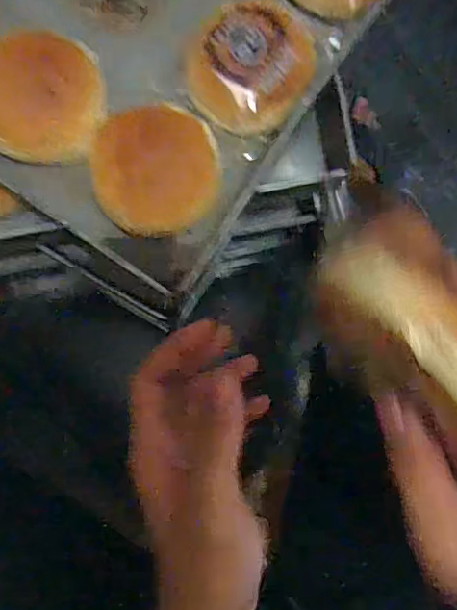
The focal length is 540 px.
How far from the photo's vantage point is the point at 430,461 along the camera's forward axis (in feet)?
0.763

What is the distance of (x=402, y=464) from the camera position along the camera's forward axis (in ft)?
0.784

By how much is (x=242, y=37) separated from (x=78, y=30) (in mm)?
149

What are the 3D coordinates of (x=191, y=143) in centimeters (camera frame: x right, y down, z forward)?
(-3.0, -13.1, 44.6)

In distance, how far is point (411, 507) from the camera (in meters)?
0.235

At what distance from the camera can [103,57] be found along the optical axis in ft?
1.544

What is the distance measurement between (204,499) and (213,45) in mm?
349

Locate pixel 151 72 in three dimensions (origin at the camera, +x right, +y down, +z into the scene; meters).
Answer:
(-0.066, -0.198, 0.468)

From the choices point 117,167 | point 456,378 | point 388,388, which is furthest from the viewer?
point 117,167

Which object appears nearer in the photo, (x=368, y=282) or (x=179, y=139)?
(x=368, y=282)

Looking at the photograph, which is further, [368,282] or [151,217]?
[151,217]

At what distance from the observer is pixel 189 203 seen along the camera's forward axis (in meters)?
0.457

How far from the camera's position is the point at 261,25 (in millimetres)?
438

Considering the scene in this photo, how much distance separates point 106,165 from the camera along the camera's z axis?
0.431 meters

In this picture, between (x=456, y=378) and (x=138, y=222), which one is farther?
(x=138, y=222)

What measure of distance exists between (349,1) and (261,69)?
109 millimetres

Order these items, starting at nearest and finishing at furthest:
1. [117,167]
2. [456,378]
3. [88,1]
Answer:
[456,378], [117,167], [88,1]

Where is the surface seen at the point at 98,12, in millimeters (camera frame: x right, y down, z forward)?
(-114, -256, 481)

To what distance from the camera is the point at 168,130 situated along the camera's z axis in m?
0.438

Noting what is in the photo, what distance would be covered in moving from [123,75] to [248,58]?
0.109 meters

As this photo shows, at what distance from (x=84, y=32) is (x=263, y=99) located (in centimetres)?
17.0

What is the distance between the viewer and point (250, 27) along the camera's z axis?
0.437 metres

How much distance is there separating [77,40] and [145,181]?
144 millimetres
